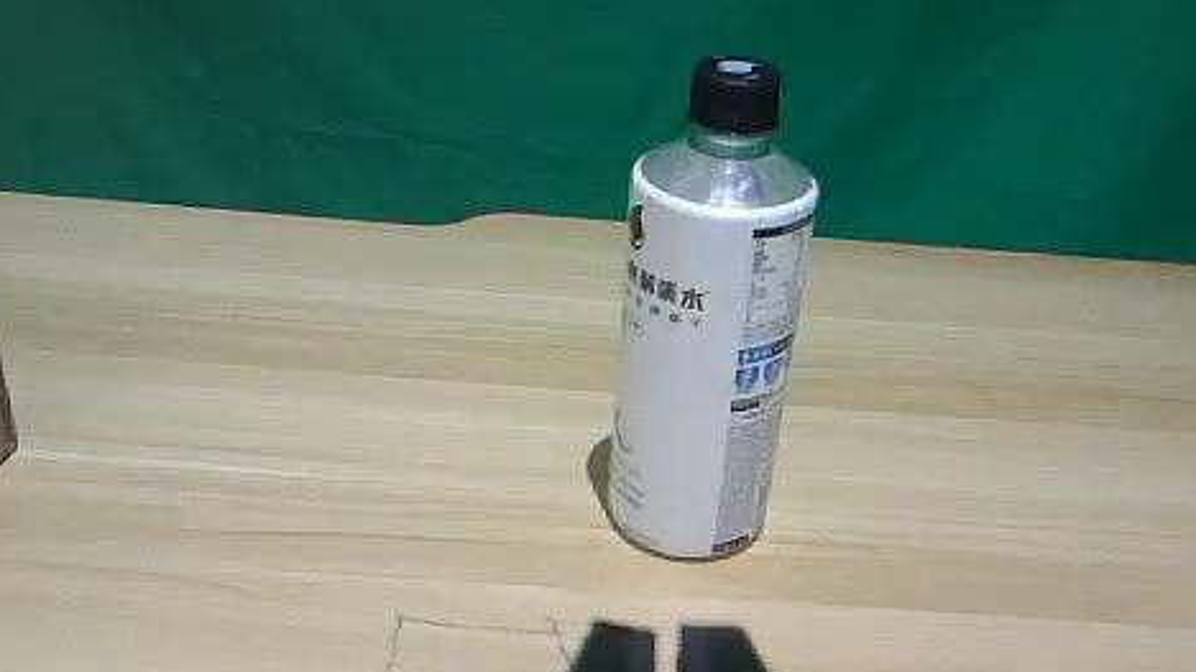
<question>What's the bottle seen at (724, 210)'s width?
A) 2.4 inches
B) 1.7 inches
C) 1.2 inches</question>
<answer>A) 2.4 inches</answer>
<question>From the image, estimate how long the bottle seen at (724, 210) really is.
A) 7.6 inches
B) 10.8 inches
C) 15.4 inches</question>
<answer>A) 7.6 inches</answer>
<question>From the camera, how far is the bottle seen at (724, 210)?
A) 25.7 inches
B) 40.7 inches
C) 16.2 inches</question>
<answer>C) 16.2 inches</answer>
